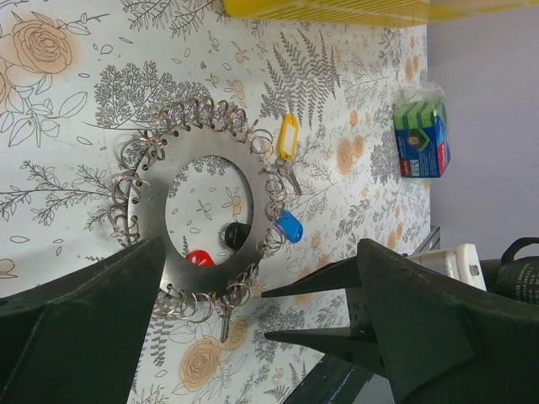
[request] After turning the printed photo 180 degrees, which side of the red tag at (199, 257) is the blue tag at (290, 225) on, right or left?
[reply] left
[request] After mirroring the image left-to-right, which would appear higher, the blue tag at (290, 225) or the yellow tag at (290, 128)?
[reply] the yellow tag
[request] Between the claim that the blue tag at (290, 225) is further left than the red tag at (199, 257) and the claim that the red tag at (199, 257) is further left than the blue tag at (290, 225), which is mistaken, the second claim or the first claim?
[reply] the first claim
